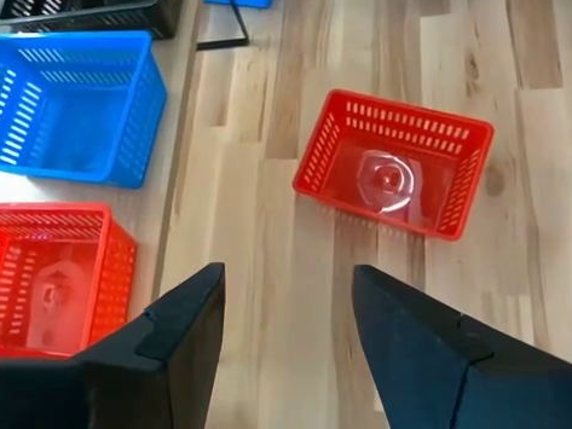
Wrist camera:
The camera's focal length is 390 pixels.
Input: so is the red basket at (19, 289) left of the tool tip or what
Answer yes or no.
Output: yes
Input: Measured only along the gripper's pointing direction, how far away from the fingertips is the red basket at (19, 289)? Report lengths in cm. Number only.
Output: 18
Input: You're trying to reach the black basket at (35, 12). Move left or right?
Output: left
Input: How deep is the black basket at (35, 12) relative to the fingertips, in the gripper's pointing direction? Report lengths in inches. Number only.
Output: 12
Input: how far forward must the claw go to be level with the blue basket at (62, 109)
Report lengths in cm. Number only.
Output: 27
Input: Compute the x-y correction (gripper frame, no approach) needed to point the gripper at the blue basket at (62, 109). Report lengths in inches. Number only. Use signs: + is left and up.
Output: [8, 1]
